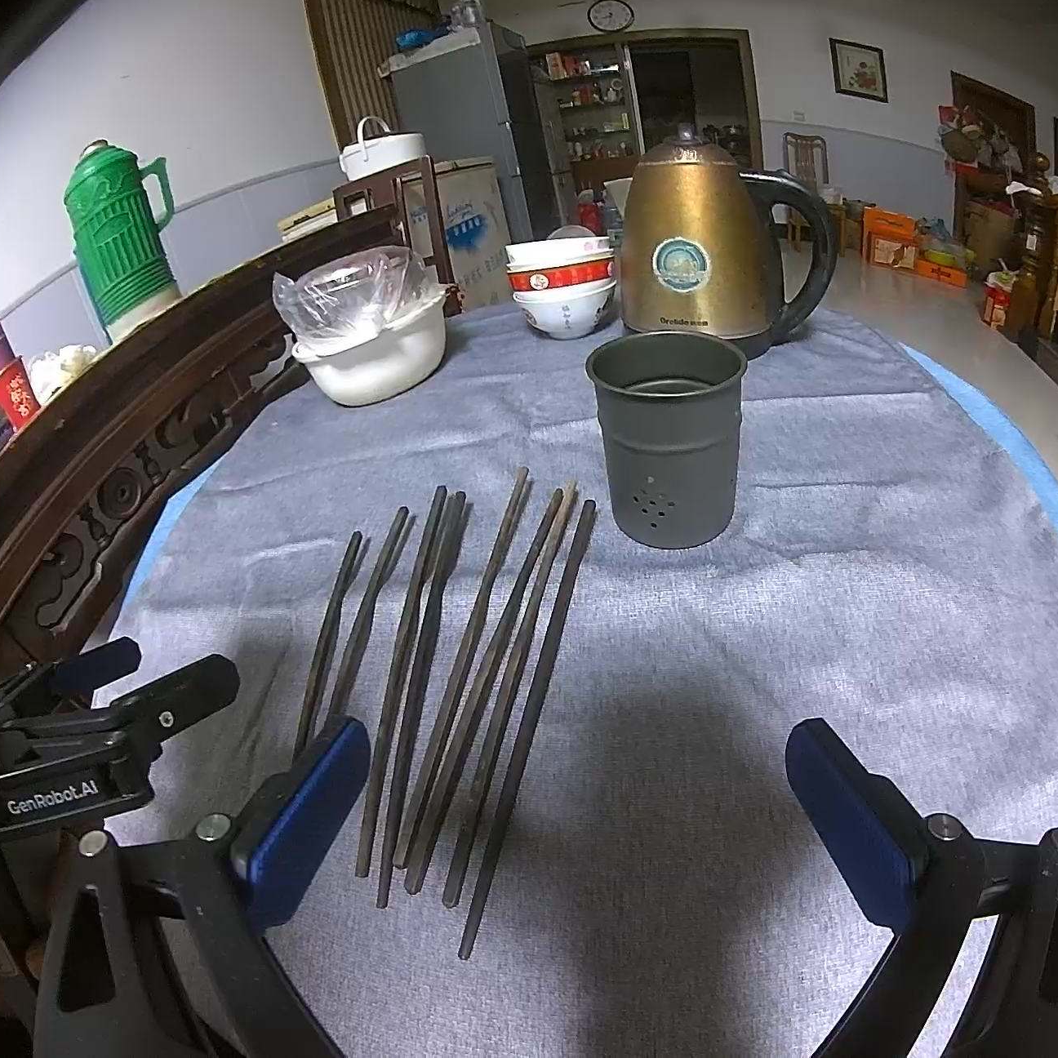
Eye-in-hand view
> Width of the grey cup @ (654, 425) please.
6.9 cm
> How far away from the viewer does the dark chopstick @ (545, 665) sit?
24.5 cm
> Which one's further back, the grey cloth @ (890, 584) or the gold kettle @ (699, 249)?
the gold kettle
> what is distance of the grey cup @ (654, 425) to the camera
22.3 cm
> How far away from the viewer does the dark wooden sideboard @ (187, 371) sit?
44.3 cm
